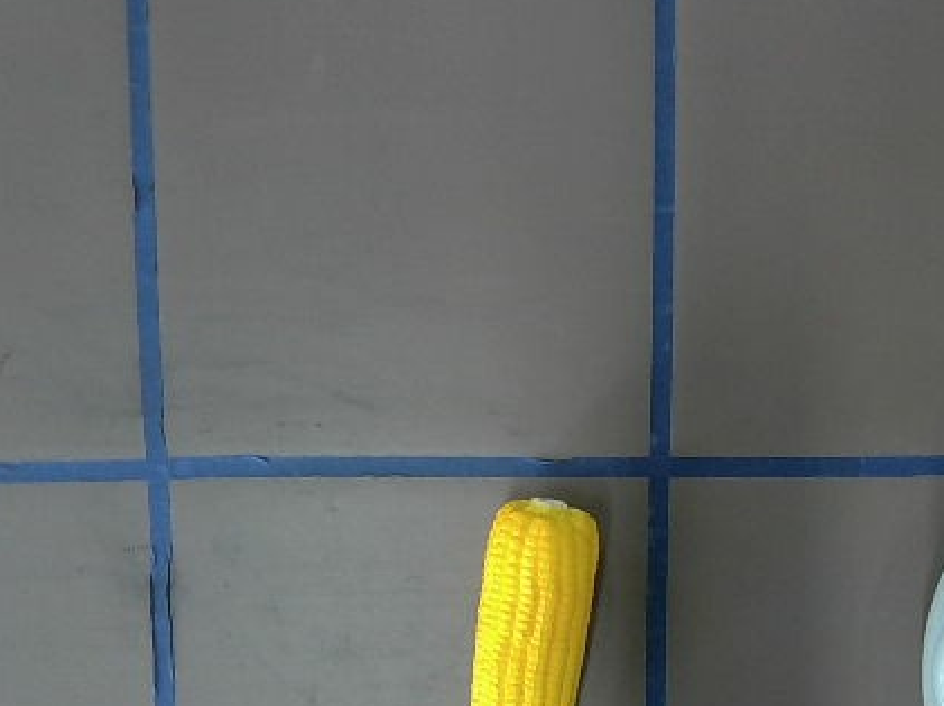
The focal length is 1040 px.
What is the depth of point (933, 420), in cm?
50.1
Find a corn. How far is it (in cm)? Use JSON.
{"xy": [541, 556], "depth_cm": 46.0}
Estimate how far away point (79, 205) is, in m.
0.48
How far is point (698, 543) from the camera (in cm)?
50.8
